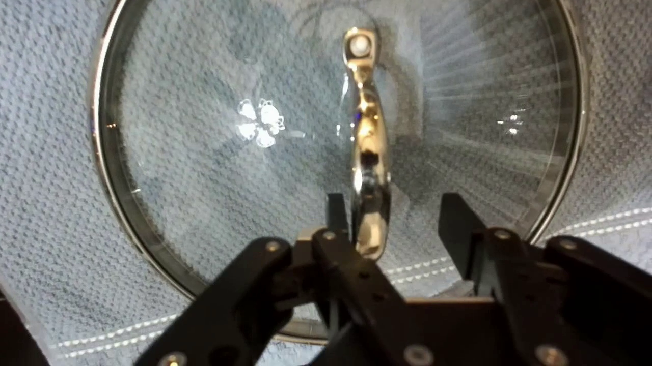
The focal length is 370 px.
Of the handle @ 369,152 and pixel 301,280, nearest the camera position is pixel 301,280.
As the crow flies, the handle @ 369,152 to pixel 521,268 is 6.7cm.
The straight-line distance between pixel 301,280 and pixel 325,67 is 11.4cm.
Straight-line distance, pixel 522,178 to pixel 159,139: 20.6cm.
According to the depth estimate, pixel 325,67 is 18.8cm from the camera.
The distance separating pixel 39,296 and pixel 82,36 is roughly 15.4cm.
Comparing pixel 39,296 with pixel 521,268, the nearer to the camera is pixel 521,268.
